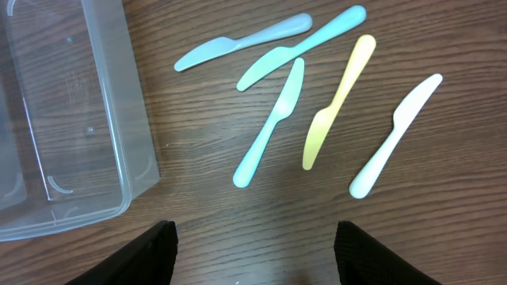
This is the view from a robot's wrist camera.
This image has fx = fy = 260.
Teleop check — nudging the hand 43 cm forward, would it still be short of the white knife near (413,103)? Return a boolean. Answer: false
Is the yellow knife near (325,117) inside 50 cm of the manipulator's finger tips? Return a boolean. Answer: true
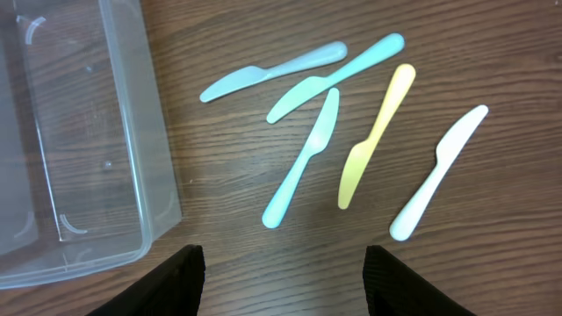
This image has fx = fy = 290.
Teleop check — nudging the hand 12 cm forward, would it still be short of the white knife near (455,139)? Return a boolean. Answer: true
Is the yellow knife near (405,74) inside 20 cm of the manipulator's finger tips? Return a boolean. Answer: false
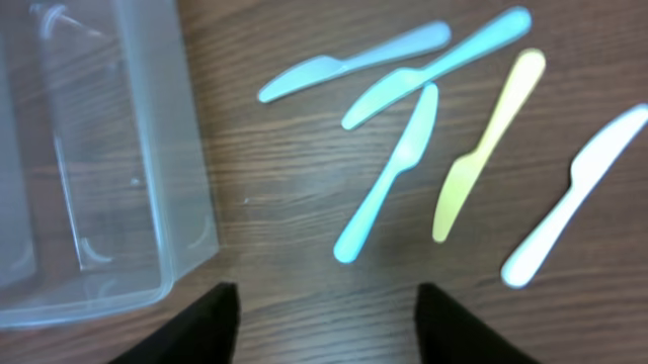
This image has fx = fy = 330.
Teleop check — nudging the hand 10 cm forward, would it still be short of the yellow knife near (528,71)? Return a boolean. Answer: true
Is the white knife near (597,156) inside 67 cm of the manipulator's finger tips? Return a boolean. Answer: true
